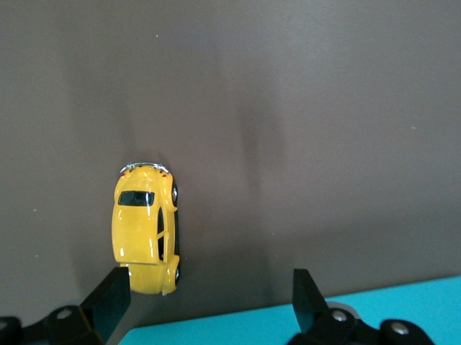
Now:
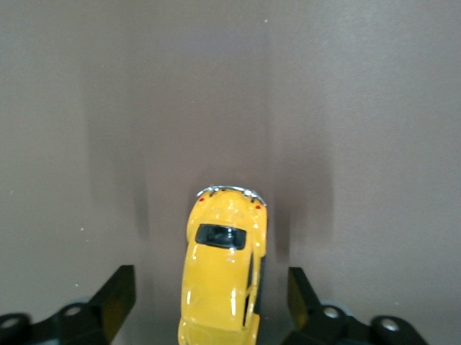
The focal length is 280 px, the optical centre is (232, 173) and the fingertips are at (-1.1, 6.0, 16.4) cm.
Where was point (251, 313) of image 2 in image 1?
[167, 252]
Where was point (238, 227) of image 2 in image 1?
[149, 191]
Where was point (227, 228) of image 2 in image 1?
[141, 192]
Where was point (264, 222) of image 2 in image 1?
[170, 185]
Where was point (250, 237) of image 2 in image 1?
[157, 197]
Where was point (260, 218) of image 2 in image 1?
[166, 183]
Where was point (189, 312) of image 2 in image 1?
[118, 253]
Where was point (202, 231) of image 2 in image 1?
[123, 196]
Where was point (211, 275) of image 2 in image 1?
[131, 225]
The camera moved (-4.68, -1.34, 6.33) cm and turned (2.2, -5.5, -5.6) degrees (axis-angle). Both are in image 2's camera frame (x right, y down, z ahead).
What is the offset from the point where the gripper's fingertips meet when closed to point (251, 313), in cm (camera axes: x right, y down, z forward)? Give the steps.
Same point in image 1: (167, 252)
Lens distortion: small
Without the rotation = (167, 252) rotated by (-2.2, 5.5, 5.6) degrees = (186, 257)
Parallax in x = 186 - 251 = -65 px
Pixels from centre = 186 - 232 = -46 px
Depth = (focal length · move right - pixels from centre · move ahead) / parallax = (280 · (-4.68) - (-46) · 6.33) / (-65) = (-1310.4 - (-291.18)) / (-65) = -1019.22 / (-65) = 15.7 cm
Right of the camera = (x - centre x) · depth / focal length = (251 - 232) · 15.7 / 280 = 1.1 cm
Down from the camera = (y - centre y) · depth / focal length = (313 - 173) · 15.7 / 280 = 7.8 cm
Offset = (right, down, depth) - fingertips = (1.1, 7.8, 15.7) - (-1.1, 6.0, 16.4) = (2.2, 1.8, -0.7) cm
Would closing now pinch that exact spot? no
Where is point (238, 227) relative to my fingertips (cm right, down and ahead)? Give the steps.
Same point in image 1: (149, 191)
Lens distortion: small
Without the rotation = (149, 191) rotated by (-2.2, 5.5, 5.6) degrees = (175, 195)
Parallax in x = 175 - 238 = -63 px
Pixels from centre = 175 - 232 = -57 px
Depth = (focal length · move right - pixels from centre · move ahead) / parallax = (280 · (-4.68) - (-57) · 6.33) / (-63) = (-1310.4 - (-360.81)) / (-63) = -949.59 / (-63) = 15.1 cm
Right of the camera = (x - centre x) · depth / focal length = (238 - 232) · 15.1 / 280 = 0.3 cm
Down from the camera = (y - centre y) · depth / focal length = (227 - 173) · 15.1 / 280 = 2.9 cm
Offset = (right, down, depth) - fingertips = (0.3, 2.9, 15.1) - (-1.1, 6.0, 16.4) = (1.4, -3.1, -1.3) cm
Would closing now pinch that exact spot? no
